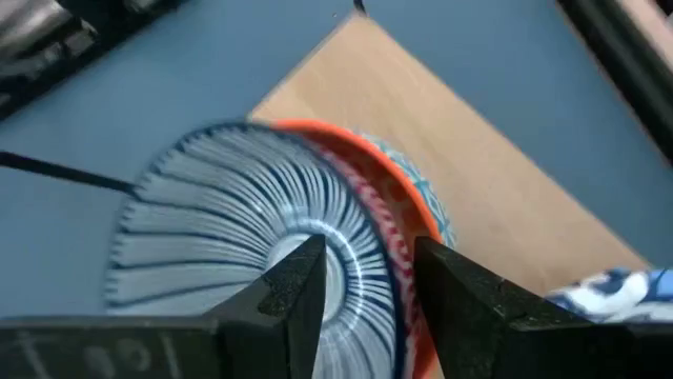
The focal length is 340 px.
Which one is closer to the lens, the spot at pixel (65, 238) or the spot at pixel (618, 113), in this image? spot at pixel (618, 113)
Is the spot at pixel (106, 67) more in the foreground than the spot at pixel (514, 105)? No
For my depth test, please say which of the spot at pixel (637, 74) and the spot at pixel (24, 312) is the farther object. spot at pixel (24, 312)
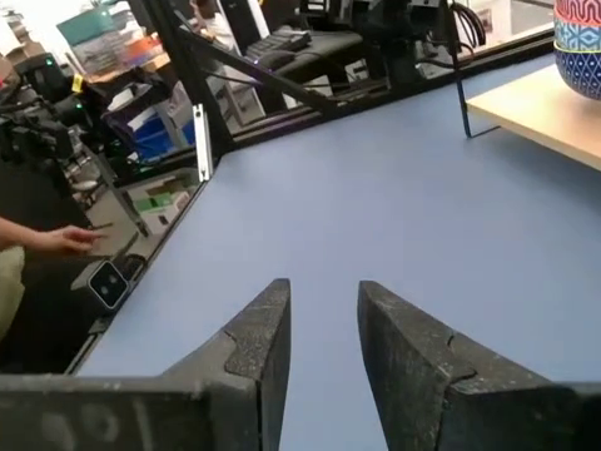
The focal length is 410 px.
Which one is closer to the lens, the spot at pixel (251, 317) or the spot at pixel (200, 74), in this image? spot at pixel (251, 317)
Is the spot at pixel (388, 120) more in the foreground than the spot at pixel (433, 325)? No
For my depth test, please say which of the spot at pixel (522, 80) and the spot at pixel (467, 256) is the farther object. spot at pixel (522, 80)
